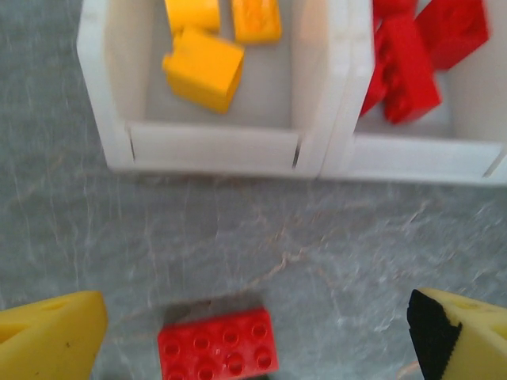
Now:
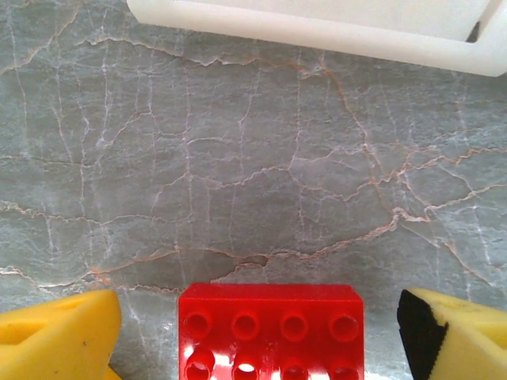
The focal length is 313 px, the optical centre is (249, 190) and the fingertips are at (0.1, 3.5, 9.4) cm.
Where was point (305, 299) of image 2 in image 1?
[236, 319]
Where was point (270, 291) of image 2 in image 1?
[214, 320]
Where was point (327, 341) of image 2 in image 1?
[252, 343]
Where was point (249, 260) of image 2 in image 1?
[198, 303]
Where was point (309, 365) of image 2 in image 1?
[243, 361]
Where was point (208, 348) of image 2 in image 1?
[180, 364]
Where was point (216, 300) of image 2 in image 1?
[182, 332]
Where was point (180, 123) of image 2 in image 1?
[142, 222]
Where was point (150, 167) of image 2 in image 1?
[124, 253]
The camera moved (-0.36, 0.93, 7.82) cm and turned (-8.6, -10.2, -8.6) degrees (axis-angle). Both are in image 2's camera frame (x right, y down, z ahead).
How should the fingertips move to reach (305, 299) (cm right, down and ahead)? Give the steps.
Match in image 1: (236, 319)
Lens distortion: small
Without the rotation = (236, 319) rotated by (8.6, 10.2, 8.6) degrees = (276, 268)
Parallax in y = 268 - 299 = -31 px
Pixels from centre = 268 - 190 = 78 px
Depth = (focal length · move down - pixels from centre · move ahead) / parallax = (313 · 0.93 - 78 · 7.82) / (-31) = (291.09 - 609.96) / (-31) = -318.87 / (-31) = 10.3 cm
Right of the camera = (x - centre x) · depth / focal length = (305 - 249) · 10.3 / 313 = 1.8 cm
Down from the camera = (y - centre y) · depth / focal length = (299 - 190) · 10.3 / 313 = 3.6 cm
From the fingertips = (right, down, depth) - fingertips = (1.8, 3.6, 10.3) - (0.1, 3.5, 9.4) = (1.7, 0.1, 0.9) cm
Between the fingers? maybe
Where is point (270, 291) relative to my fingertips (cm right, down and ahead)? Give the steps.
Match in image 1: (214, 320)
Lens distortion: small
Without the rotation = (214, 320) rotated by (8.6, 10.2, 8.6) degrees = (256, 265)
Parallax in y = 265 - 291 = -26 px
Pixels from centre = 265 - 190 = 75 px
Depth = (focal length · move down - pixels from centre · move ahead) / parallax = (313 · 0.93 - 75 · 7.82) / (-26) = (291.09 - 586.5) / (-26) = -295.41 / (-26) = 11.4 cm
Right of the camera = (x - centre x) · depth / focal length = (270 - 249) · 11.4 / 313 = 0.8 cm
Down from the camera = (y - centre y) · depth / focal length = (291 - 190) · 11.4 / 313 = 3.7 cm
From the fingertips = (right, down, depth) - fingertips = (0.8, 3.7, 11.4) - (0.1, 3.5, 9.4) = (0.7, 0.2, 2.0) cm
Between the fingers? no
